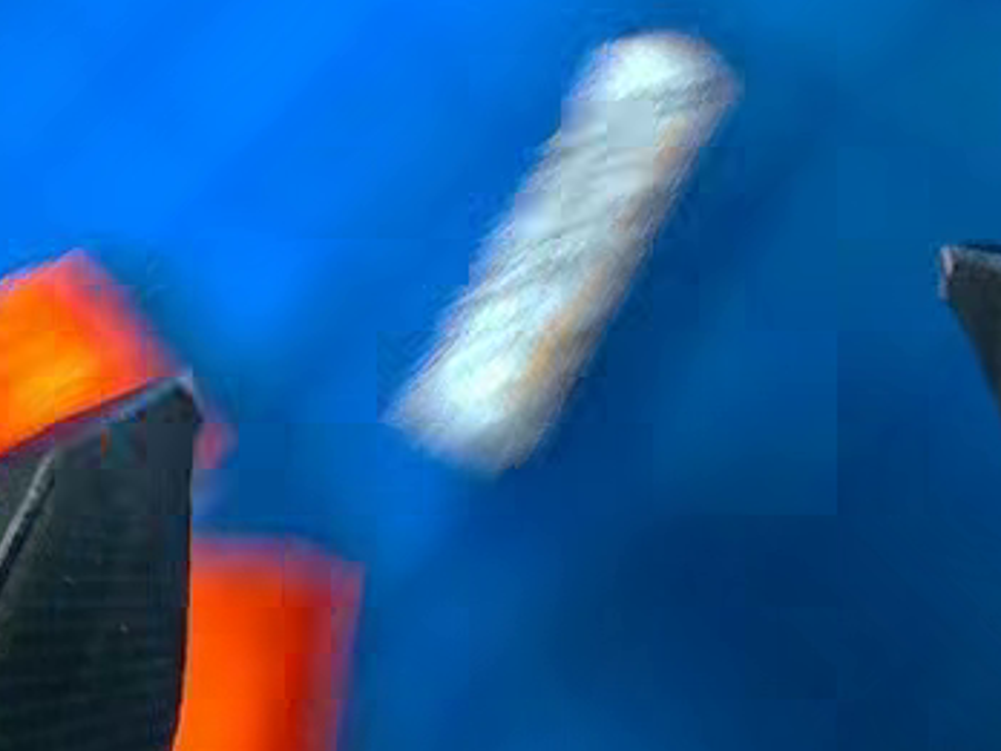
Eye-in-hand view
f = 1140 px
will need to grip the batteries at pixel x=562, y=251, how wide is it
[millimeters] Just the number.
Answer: 20
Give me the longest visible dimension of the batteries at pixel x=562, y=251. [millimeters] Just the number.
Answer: 69
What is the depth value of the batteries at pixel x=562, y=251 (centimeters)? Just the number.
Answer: 14.8
